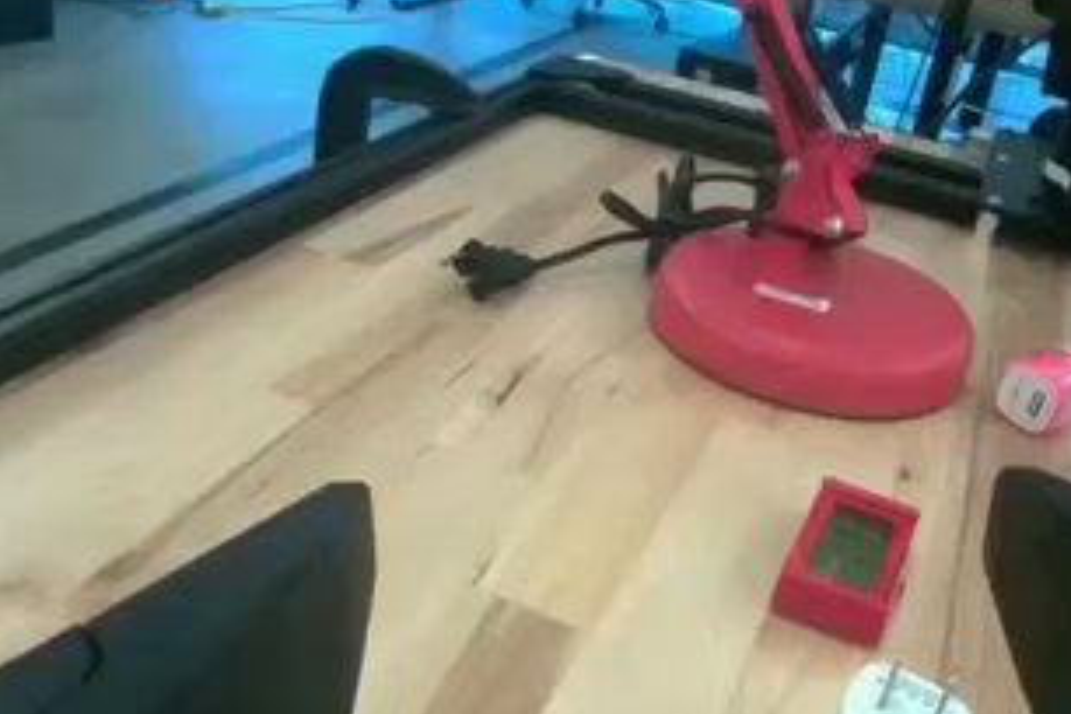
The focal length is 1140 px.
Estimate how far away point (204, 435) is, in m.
0.389
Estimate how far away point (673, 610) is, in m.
0.346
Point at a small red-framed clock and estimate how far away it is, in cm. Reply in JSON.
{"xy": [838, 589], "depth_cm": 34.3}
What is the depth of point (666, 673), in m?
0.323
